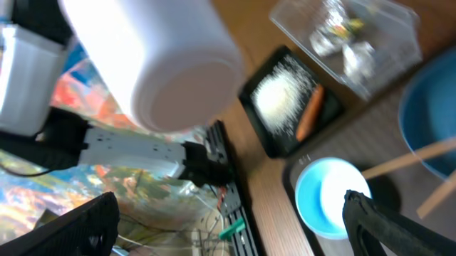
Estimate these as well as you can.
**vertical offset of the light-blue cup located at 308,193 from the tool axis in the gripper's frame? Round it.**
Shift 21 cm down.

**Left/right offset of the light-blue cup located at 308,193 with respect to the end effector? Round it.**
Roughly 15 cm right.

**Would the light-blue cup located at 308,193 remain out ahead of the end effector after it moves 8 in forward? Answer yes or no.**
Yes

